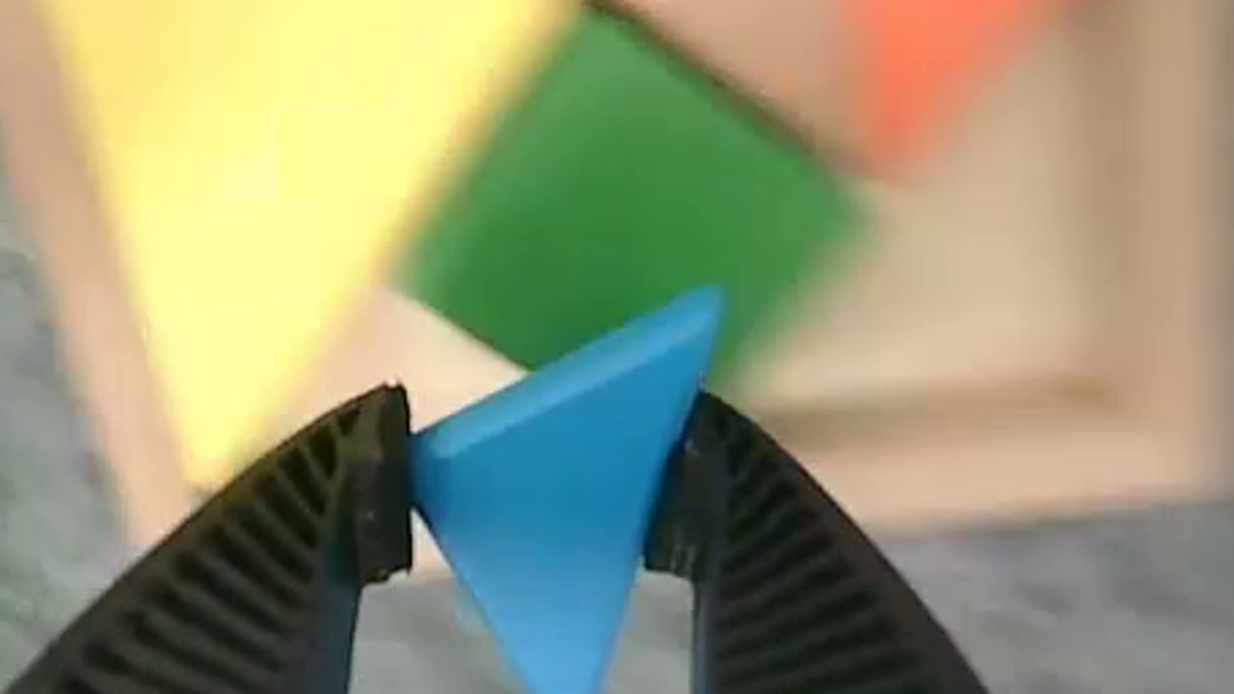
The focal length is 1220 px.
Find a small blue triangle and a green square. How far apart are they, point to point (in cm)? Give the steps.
Small blue triangle: at (554, 529), depth ≈ 12.1 cm
Green square: at (635, 174), depth ≈ 13.3 cm
Difference in the image plane ≈ 3.7 cm
Depth difference = 13.3 − 12.1 = 1.2 cm
Distance = √(difference in the image plane² + depth difference²) = √(3.7² + 1.2²) = 3.9 cm
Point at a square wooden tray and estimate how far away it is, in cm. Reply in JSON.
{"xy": [1023, 464], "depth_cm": 14.7}
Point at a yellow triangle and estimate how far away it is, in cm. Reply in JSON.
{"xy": [240, 82], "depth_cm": 13.3}
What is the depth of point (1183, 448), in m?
0.15
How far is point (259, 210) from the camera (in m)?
0.14
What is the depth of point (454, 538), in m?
0.12
